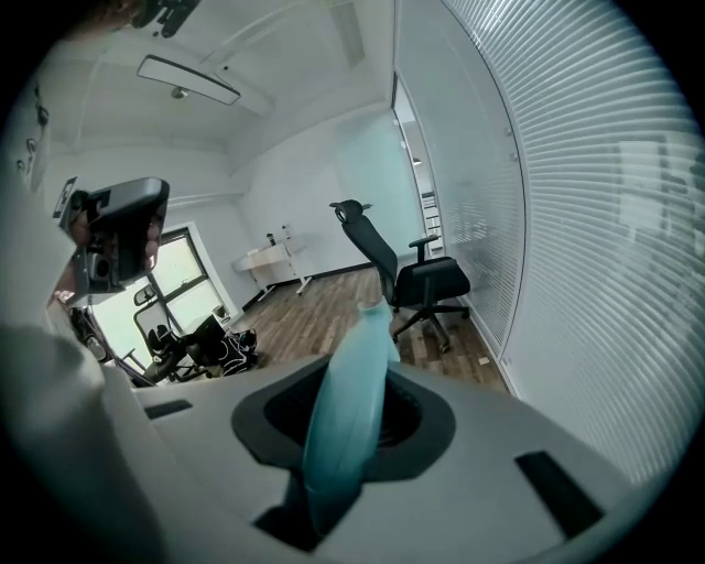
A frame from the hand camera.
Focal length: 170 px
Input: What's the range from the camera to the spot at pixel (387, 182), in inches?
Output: Approximately 92.3 in.
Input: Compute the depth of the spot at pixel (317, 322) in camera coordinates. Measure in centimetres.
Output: Approximately 188.7 cm.
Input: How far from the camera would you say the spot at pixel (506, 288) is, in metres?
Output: Approximately 0.694 m.
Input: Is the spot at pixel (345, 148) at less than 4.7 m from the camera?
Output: Yes.
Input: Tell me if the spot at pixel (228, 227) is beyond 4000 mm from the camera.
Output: No.
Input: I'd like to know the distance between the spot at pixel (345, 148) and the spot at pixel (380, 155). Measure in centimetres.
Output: Approximately 56.3 cm.
